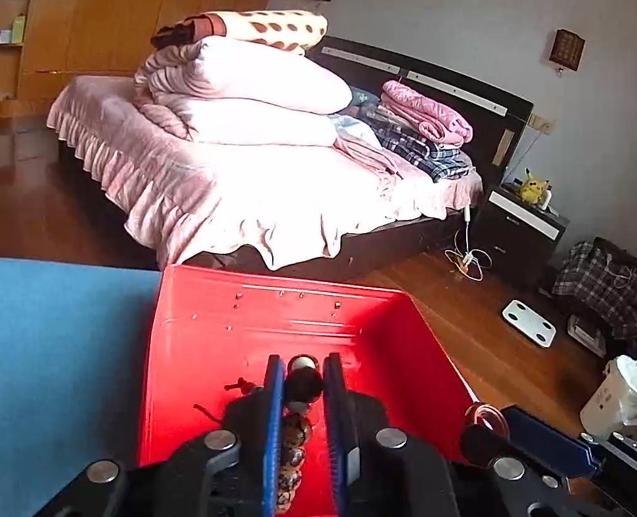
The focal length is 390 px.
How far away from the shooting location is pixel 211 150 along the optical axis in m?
1.012

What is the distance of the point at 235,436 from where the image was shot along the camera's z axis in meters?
0.076

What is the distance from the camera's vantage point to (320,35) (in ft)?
3.939

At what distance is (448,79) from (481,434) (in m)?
2.714

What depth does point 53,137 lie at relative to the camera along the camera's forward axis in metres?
2.190

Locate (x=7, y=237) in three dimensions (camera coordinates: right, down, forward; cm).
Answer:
(-125.2, -9.2, 117.7)

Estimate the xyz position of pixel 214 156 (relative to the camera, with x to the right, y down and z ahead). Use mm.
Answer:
(-277, -276, 987)

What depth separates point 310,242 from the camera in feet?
3.832

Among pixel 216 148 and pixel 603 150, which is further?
pixel 603 150

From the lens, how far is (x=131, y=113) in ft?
3.878

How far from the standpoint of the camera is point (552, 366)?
57.67 inches

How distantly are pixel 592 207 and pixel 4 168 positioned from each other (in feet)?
11.620

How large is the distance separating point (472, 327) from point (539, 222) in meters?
0.810

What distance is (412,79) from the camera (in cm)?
252.3

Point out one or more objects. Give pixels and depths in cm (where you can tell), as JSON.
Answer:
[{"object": "red tin box", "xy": [203, 341], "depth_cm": 35.3}, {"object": "brown wooden bead bracelet", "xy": [294, 441]}]

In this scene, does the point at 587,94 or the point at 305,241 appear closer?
the point at 305,241

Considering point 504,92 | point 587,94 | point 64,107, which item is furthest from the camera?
point 504,92

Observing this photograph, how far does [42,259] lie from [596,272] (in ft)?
8.717
